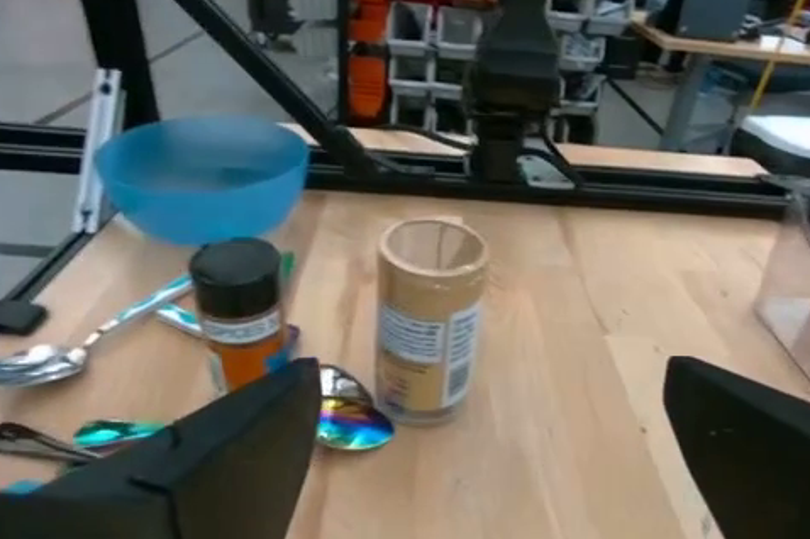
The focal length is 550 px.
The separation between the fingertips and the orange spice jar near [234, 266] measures 191 millimeters.
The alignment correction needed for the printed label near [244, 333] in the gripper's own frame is 106 millimeters to the left and 62 millimeters down.
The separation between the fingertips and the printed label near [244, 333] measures 192 millimeters.
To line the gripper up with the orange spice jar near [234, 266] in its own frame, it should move 109 millimeters to the left and 30 millimeters down.
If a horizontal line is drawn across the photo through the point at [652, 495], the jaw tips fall above it.
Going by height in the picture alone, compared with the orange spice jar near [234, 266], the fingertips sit lower.
